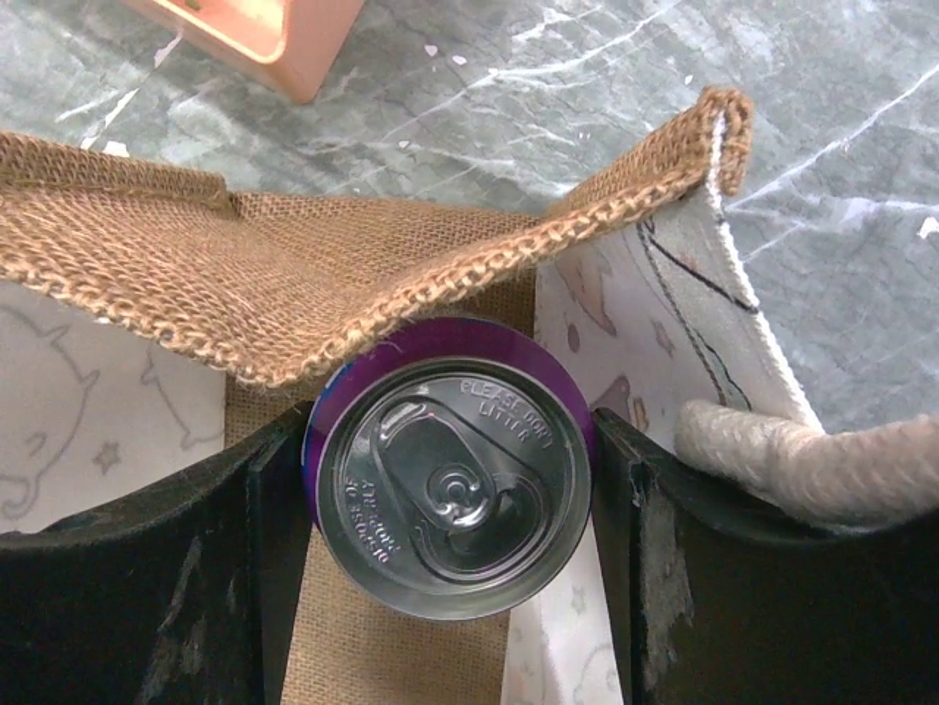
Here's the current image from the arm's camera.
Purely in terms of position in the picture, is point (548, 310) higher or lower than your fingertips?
higher
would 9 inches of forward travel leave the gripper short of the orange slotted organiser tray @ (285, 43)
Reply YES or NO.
NO
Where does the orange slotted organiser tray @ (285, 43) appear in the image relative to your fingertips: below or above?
above
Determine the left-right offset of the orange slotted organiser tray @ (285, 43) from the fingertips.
left by 5.5 centimetres
